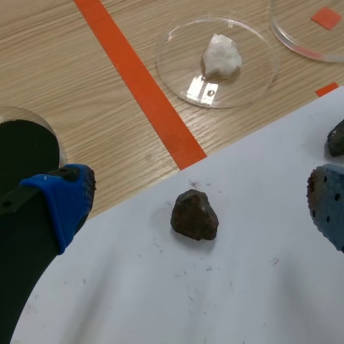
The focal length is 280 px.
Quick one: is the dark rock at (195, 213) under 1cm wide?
no
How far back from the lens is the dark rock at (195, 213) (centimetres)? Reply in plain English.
Around 14.8cm.
